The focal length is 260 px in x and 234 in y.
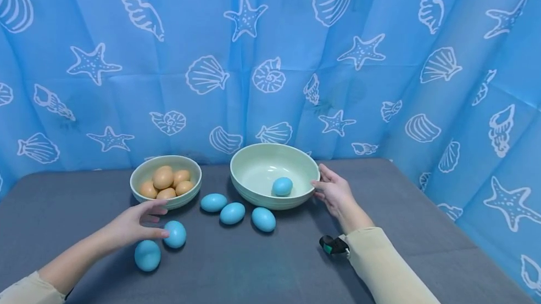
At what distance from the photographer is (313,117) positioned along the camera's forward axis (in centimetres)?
70.4

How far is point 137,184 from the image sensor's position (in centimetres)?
55.3

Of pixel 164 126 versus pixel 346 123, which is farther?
pixel 346 123

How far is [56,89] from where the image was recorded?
49.7 cm

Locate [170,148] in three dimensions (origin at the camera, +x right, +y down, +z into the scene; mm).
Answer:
(-265, -10, 665)

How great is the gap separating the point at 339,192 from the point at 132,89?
49.1 centimetres

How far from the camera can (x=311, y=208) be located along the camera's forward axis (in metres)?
0.63

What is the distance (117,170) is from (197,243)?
13.65 inches

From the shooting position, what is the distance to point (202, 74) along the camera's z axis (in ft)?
1.81

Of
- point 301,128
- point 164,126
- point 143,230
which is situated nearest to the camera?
point 143,230

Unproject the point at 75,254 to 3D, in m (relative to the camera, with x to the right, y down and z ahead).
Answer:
(-0.253, 0.149, 0.321)

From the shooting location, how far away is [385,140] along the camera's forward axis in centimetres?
84.8

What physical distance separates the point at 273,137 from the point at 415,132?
0.42 metres

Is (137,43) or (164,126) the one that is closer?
(137,43)

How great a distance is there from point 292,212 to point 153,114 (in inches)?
16.12

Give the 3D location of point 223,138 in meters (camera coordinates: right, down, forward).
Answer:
(-0.122, -0.038, 0.661)

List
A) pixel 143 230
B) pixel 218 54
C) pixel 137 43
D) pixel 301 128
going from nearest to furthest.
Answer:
1. pixel 143 230
2. pixel 137 43
3. pixel 218 54
4. pixel 301 128

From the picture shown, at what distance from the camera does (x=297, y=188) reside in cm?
65.7

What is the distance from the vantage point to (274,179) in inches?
25.83

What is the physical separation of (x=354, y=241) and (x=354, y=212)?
0.06m

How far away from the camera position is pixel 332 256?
1.769 ft

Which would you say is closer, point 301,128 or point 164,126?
point 164,126

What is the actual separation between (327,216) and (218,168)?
11.79 inches
